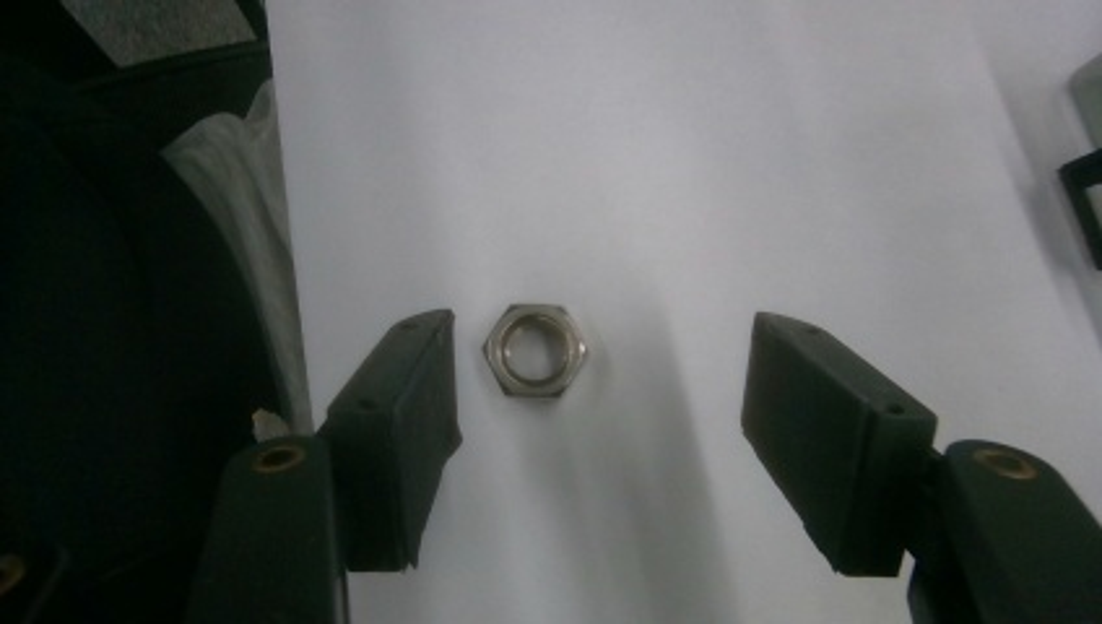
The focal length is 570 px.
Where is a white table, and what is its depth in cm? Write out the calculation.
Pixel: (677, 154)
Endpoints: (302, 312), (1085, 312)
Span in the image = 1085 − 302 = 783 px
Actual span ≈ 18.8 cm
Distance from the camera = focal length × actual span ÷ span in the image = 570 × 18.8 ÷ 783 = 13.7 cm
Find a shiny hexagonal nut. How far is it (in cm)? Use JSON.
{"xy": [534, 349], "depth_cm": 13.2}
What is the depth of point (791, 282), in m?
0.136
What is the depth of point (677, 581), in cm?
12.6
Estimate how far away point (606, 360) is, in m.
0.134
